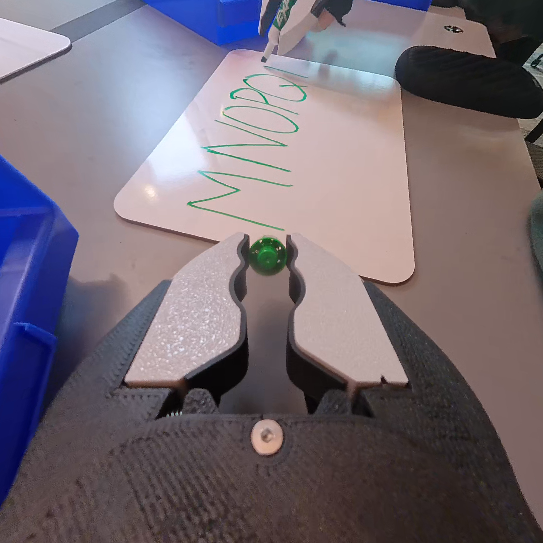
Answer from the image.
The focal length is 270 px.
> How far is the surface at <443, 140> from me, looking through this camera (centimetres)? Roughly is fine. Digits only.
28
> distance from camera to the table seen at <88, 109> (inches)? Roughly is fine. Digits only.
10
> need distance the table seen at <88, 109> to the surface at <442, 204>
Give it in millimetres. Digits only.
351
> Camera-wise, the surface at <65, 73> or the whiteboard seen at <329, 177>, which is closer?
whiteboard seen at <329, 177>
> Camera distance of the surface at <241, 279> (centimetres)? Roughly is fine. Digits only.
10
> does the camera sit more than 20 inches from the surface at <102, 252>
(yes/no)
No.
